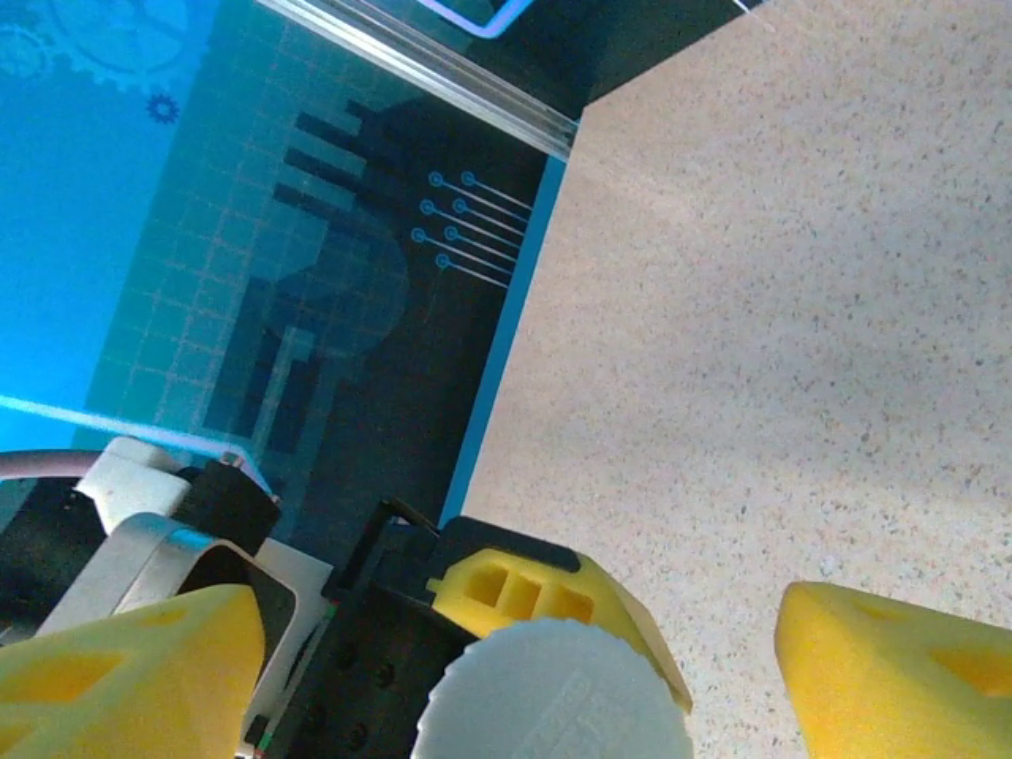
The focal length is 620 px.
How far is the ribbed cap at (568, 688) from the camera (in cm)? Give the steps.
Physical size ≈ 3.4 cm
Edges: (434, 688), (668, 688)
Size in pixels = 668 - 434 = 234 px
Distance = focal length * physical size / size in pixels = 620 * 3.4 / 234 = 9.0 cm
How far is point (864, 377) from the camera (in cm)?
33.7
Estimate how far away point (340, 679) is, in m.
0.159
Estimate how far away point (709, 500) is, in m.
0.408
